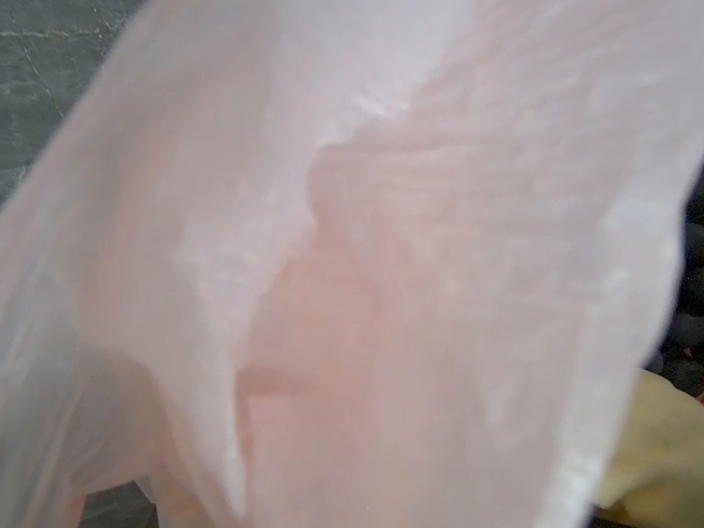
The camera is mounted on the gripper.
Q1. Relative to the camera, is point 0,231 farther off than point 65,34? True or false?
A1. False

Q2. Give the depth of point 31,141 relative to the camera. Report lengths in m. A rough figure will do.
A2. 0.12

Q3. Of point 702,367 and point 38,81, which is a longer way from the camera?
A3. point 702,367

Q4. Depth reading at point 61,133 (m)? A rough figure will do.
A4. 0.12

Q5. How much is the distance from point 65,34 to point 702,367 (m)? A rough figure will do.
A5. 0.28

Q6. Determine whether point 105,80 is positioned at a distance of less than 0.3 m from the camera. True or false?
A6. True

